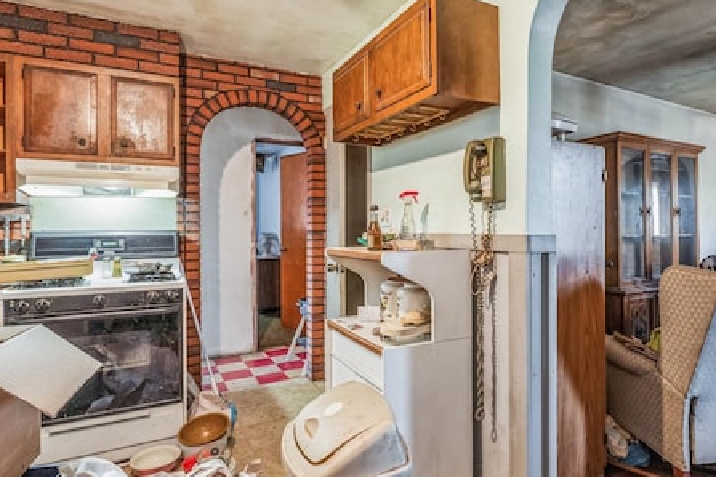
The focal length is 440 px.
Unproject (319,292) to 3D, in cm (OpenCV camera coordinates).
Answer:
(-30, 45, 370)

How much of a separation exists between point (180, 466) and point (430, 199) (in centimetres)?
188

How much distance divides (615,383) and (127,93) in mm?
3297

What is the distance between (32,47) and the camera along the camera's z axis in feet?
9.21

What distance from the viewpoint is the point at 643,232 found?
3638 mm

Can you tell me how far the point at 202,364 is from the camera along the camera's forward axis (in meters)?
3.54

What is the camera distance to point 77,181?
2796mm

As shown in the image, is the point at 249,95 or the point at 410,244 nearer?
the point at 410,244

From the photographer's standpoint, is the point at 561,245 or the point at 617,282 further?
the point at 617,282

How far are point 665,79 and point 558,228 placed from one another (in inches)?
110

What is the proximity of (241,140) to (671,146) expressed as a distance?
13.1ft

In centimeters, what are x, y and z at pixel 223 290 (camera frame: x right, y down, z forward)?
(-126, 51, 436)

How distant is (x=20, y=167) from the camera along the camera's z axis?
104 inches

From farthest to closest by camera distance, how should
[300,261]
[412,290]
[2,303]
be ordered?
[300,261] → [2,303] → [412,290]

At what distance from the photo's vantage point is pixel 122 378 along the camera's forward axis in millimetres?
2494

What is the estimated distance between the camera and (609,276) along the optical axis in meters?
3.47

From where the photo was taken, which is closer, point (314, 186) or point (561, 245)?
point (561, 245)

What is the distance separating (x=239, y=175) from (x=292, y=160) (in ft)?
2.77

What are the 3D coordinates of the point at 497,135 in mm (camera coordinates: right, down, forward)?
(595, -434, 1818)

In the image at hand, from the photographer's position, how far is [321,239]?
3.69 metres

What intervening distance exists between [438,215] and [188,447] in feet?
5.86

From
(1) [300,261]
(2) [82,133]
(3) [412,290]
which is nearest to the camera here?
(3) [412,290]

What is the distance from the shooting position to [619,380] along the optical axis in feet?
7.05
